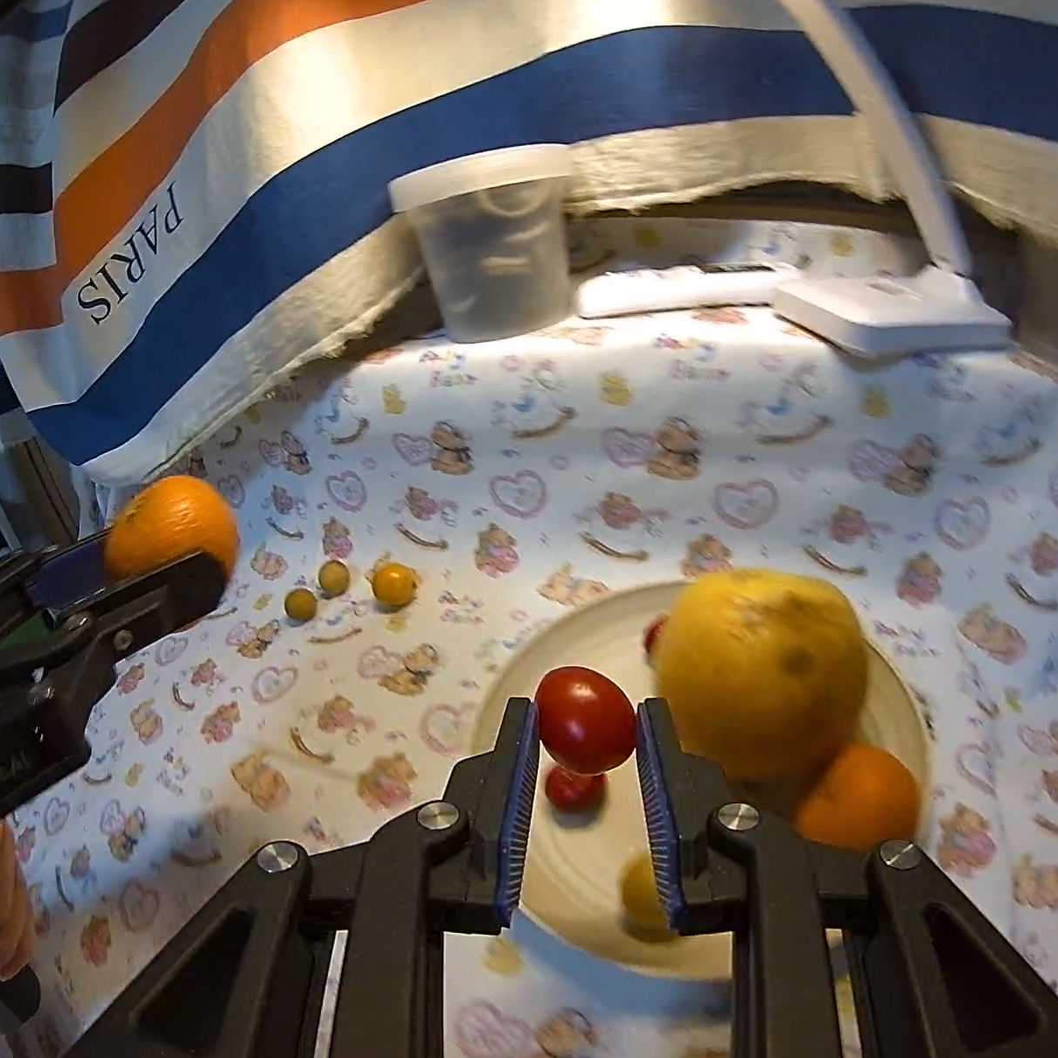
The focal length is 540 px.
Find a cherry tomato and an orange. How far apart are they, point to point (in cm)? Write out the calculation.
Cherry tomato: pixel (584, 713), depth ≈ 12.1 cm
Orange: pixel (176, 516), depth ≈ 11.8 cm
Gap across the image ≈ 12.5 cm
Depth gap = 12.1 - 11.8 = 0.3 cm
Total distance = √(gap across the image² + depth gap²) = √(12.5² + 0.3²) = 12.5 cm
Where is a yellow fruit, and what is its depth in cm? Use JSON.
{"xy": [759, 654], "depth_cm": 16.4}
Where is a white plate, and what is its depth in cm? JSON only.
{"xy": [574, 863], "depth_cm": 18.9}
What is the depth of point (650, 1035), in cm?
13.4
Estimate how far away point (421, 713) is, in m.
0.261
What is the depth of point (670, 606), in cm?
27.6
